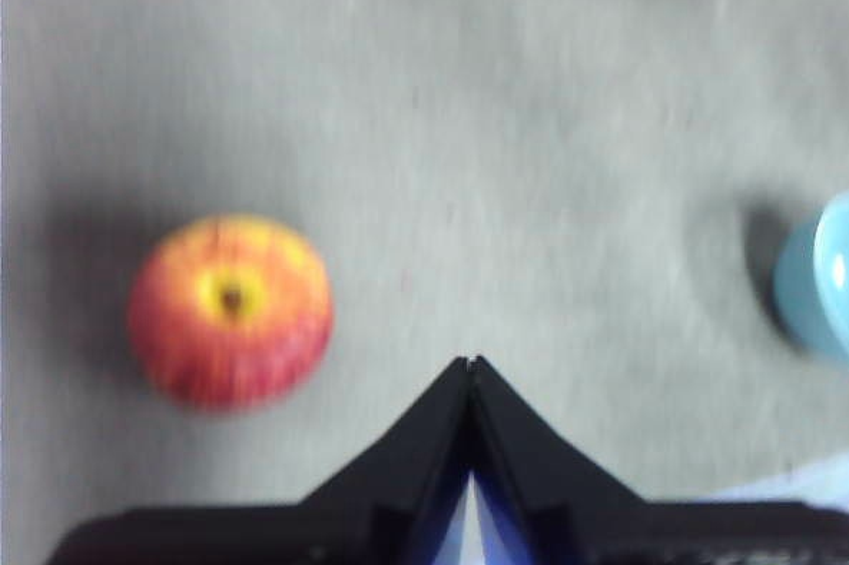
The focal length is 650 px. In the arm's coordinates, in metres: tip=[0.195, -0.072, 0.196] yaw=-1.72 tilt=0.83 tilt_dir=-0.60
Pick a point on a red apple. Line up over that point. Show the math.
Red apple: pixel (231, 311)
Going straight down, the gripper lands at: (283, 458)
Error right in the image: about -0.035 m
Error up in the image: about 0.045 m
Image right, in the arm's axes = (cos(yaw), sin(yaw)) = (cos(-1.72), sin(-1.72)) = (-0.149, -0.989)
Image up, in the arm's axes = (-sin(yaw), cos(yaw)) = (0.989, -0.149)
Move = error right * image right + error up * image up = -0.035 * (-0.149, -0.989) + 0.045 * (0.989, -0.149) = (0.050, 0.028) m
Target = tip + move = (0.195, -0.072) + (0.050, 0.028) = (0.245, -0.044) m
Length of the move = sqrt(0.050^2 + 0.028^2) = 0.057 m
Lined up before the move (within 0.02 m)? 0.057 >= 0.02, so no
